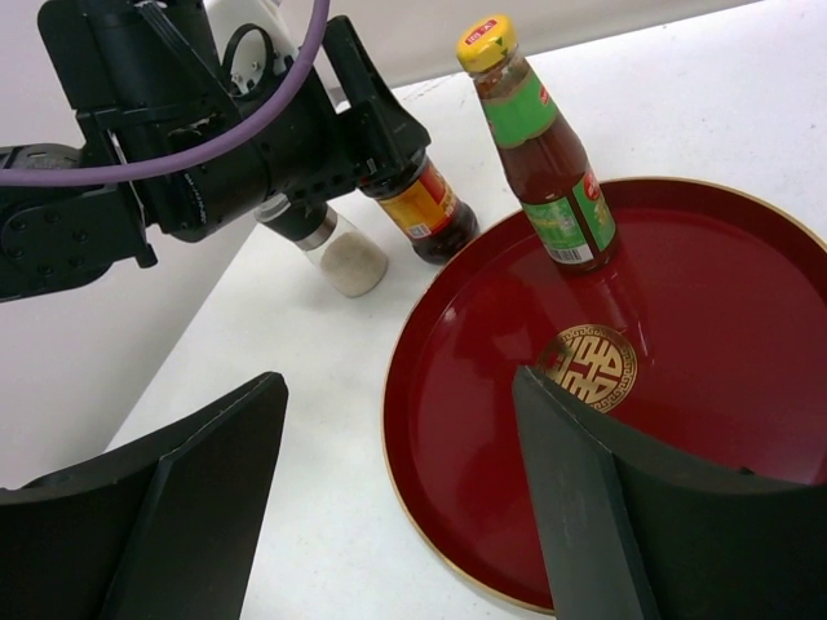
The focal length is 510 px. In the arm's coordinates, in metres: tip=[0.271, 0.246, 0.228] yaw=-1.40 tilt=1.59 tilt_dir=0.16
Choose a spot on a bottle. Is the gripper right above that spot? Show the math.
Bottle: at (549, 175)
Where the gripper would land: (605, 554)
Gap right in the image: about 0.046 m, after correcting for the viewing angle (in raw pixels, the point is left of the landing spot)
Gap up in the image: about 0.186 m
Image right, in the arm's axes = (cos(yaw), sin(yaw)) = (cos(-1.40), sin(-1.40)) = (0.170, -0.985)
Image up, in the arm's axes = (-sin(yaw), cos(yaw)) = (0.985, 0.170)
Move = gap right * image right + gap up * image up = 0.046 * (0.170, -0.985) + 0.186 * (0.985, 0.170) = (0.191, -0.014) m
Target = tip + move = (0.271, 0.246) + (0.191, -0.014) = (0.462, 0.232) m
Distance to move = sqrt(0.191^2 + (-0.014)^2) = 0.192 m
Lined up (within 0.02 m)? 0.192 >= 0.02, so no
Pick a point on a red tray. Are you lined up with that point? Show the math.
Red tray: at (695, 336)
Where the gripper would land: (605, 554)
Gap right in the image: about 0.086 m
Gap up in the image: about 0.113 m
Image right, in the arm's axes = (cos(yaw), sin(yaw)) = (cos(-1.40), sin(-1.40)) = (0.170, -0.985)
Image up, in the arm's axes = (-sin(yaw), cos(yaw)) = (0.985, 0.170)
Move = gap right * image right + gap up * image up = 0.086 * (0.170, -0.985) + 0.113 * (0.985, 0.170) = (0.126, -0.065) m
Target = tip + move = (0.271, 0.246) + (0.126, -0.065) = (0.397, 0.181) m
Distance to move = sqrt(0.126^2 + (-0.065)^2) = 0.142 m
Lined up (within 0.02 m)? 0.142 >= 0.02, so no
